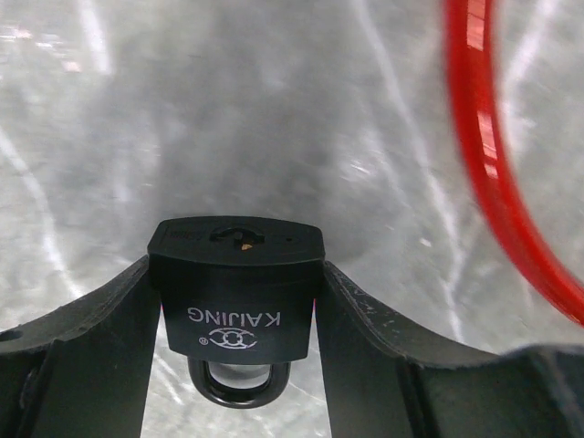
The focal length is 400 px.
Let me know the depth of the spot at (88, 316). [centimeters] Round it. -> The spot at (88, 316) sits about 8 centimeters away.
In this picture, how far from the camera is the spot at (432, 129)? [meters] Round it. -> Approximately 0.13 meters.
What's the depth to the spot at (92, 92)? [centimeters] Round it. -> It's 12 centimeters away.
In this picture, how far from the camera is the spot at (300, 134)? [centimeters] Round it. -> Estimated at 13 centimeters.
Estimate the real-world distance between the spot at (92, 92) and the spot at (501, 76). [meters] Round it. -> Roughly 0.13 meters.
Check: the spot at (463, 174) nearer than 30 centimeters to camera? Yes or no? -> Yes.
